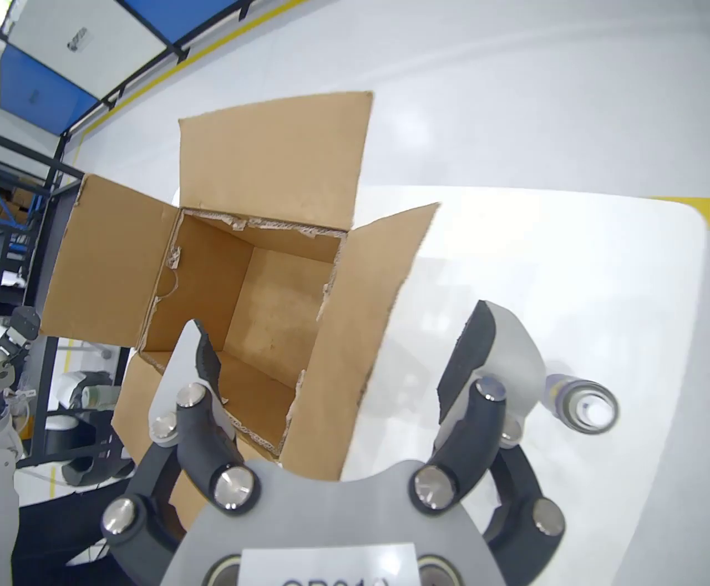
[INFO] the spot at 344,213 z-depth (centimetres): 25.8
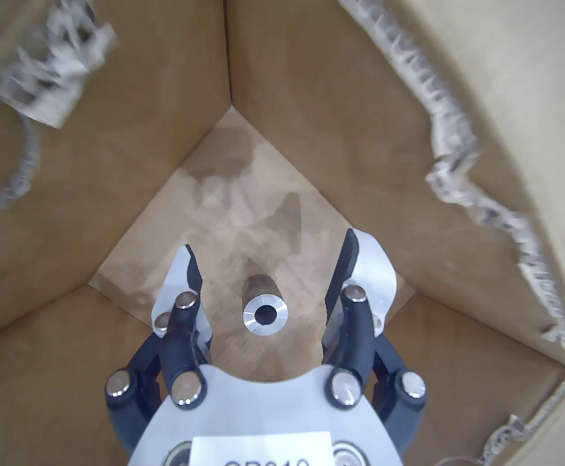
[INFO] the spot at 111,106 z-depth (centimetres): 8.2
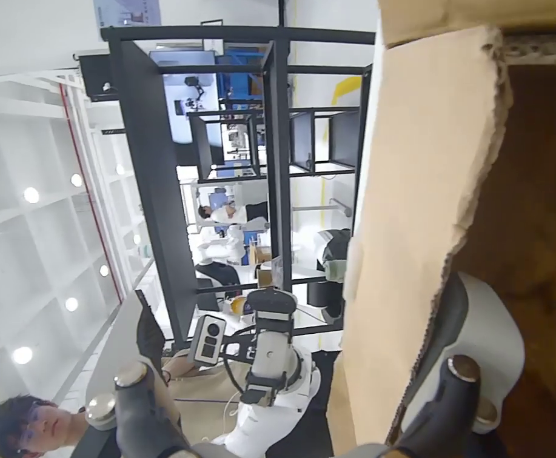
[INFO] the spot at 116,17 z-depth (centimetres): 328.4
